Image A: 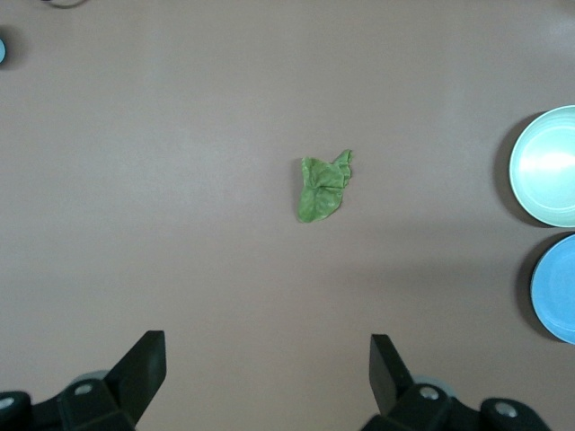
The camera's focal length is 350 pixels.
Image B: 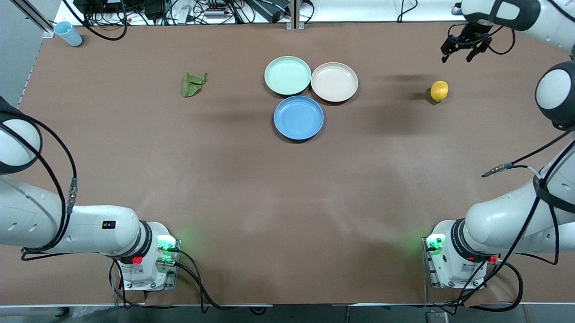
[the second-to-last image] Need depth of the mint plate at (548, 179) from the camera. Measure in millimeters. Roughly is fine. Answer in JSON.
{"result_mm": 582}
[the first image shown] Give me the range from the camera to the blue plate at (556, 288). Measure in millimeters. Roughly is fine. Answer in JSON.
{"result_mm": 587}
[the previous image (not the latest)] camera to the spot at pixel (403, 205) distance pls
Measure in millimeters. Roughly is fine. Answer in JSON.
{"result_mm": 601}
